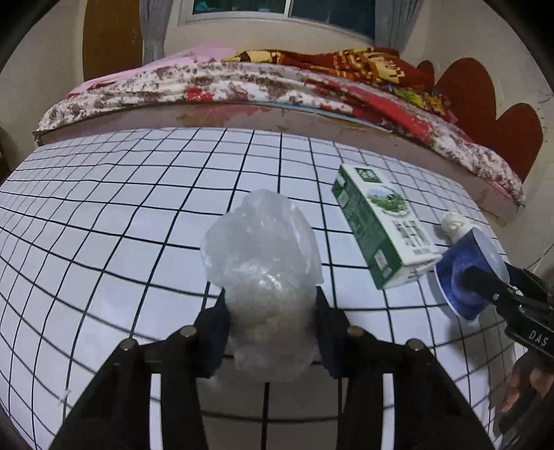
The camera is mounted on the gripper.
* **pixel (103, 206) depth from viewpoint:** 0.17m
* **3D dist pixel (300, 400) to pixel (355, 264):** 0.11m
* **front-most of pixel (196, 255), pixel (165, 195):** Pixel (196, 255)
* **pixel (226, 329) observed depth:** 0.09m
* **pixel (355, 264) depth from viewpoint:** 0.17m
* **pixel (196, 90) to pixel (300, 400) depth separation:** 0.22m
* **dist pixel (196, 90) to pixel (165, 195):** 0.26m
